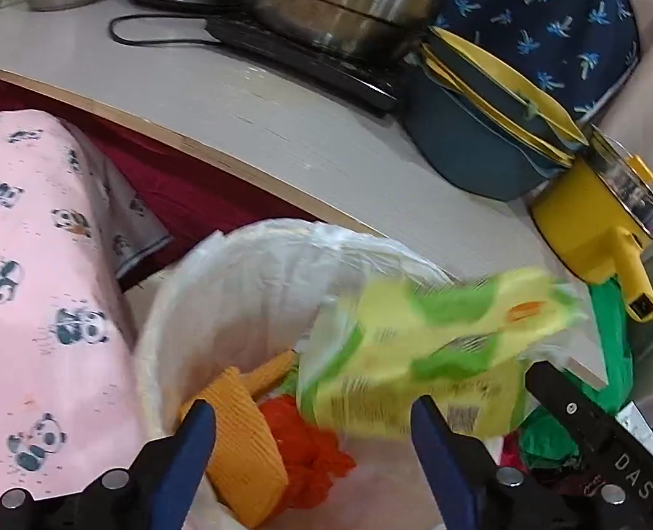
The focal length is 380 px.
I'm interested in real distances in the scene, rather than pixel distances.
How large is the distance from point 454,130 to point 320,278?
223 millimetres

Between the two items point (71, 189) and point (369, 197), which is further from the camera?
point (369, 197)

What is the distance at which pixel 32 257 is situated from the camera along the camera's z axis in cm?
20.0

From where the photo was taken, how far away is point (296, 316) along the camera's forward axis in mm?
352

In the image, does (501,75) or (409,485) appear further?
(501,75)

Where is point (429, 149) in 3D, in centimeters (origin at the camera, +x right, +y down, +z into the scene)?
(12.3, -13.9, 42.7)

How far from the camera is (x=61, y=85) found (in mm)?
295

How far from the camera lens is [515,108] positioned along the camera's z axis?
316 mm

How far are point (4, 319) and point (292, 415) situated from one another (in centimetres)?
23.4

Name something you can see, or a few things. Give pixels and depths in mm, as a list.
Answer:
- white lined trash bin [199,298]: 255 mm
- crumpled orange wrapper [316,458]: 292 mm
- yellow electric pot [600,230]: 381 mm
- pale counter [199,88]: 360 mm

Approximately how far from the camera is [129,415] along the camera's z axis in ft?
0.559

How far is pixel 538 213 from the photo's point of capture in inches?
18.29

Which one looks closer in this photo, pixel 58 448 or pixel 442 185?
pixel 58 448

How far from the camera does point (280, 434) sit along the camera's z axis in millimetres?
283

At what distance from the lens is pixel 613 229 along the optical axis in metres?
0.363

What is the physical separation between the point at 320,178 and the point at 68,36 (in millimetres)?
450

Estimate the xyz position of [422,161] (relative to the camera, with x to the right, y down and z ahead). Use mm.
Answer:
(116, -126, 435)

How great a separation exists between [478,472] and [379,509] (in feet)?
0.762
